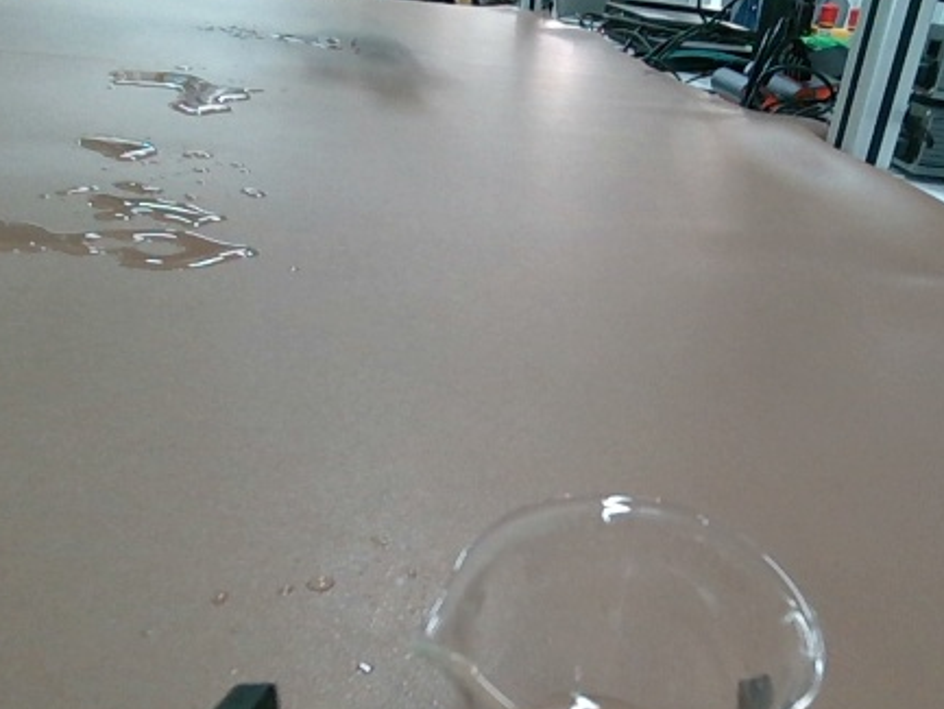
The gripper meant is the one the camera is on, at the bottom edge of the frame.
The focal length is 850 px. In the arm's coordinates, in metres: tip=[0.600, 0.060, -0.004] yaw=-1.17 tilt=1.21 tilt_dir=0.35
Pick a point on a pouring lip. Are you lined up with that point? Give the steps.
Pouring lip: at (445, 640)
Going straight down, the gripper lands at: (517, 698)
Error right in the picture ≈ -0.016 m
Error up in the picture ≈ 0.016 m
Picture right, in the arm's axes = (cos(yaw), sin(yaw)) = (cos(-1.17), sin(-1.17)) = (0.390, -0.921)
Picture up, in the arm's axes = (-sin(yaw), cos(yaw)) = (0.921, 0.390)
Move = error right × picture right + error up × picture up = -0.016 × (0.390, -0.921) + 0.016 × (0.921, 0.390) = (0.008, 0.021) m
Target = tip + move = (0.600, 0.060) + (0.008, 0.021) = (0.608, 0.081) m
Length of the move = √(0.008² + 0.021²) = 0.022 m
Lined up (within 0.02 m)? 0.022 ≥ 0.02, so no
